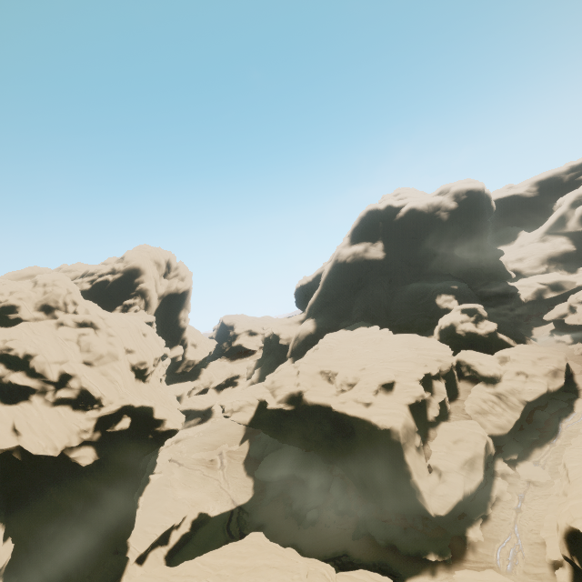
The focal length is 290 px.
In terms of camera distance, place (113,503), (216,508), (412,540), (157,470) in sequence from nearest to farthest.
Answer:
(412,540) → (113,503) → (216,508) → (157,470)

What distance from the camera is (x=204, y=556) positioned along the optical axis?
86.6 ft

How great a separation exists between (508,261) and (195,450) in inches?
3505

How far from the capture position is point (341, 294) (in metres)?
75.0

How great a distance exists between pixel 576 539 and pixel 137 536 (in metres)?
49.5

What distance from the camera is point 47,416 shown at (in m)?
36.5

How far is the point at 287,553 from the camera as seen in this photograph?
27594mm

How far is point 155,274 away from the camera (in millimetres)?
73688

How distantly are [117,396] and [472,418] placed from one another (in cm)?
4639

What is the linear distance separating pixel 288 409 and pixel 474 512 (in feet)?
74.5

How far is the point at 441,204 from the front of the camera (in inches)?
2867

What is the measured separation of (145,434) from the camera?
127ft

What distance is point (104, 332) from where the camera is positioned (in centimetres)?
4756

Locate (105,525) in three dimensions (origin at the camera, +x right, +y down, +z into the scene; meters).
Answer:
(-22.40, 28.34, 35.22)

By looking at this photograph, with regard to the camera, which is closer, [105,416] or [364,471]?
[364,471]

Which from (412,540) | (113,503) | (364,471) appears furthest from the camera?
(113,503)

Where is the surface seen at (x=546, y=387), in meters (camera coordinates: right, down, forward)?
(32.00, 12.11, 36.38)

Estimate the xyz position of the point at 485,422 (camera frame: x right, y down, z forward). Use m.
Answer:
(23.37, 15.82, 35.03)

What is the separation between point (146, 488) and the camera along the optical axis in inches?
2056

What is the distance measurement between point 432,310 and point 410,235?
24.8 meters

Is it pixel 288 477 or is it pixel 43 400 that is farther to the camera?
pixel 288 477

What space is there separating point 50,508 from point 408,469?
130 ft

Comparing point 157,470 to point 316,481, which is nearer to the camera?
point 316,481
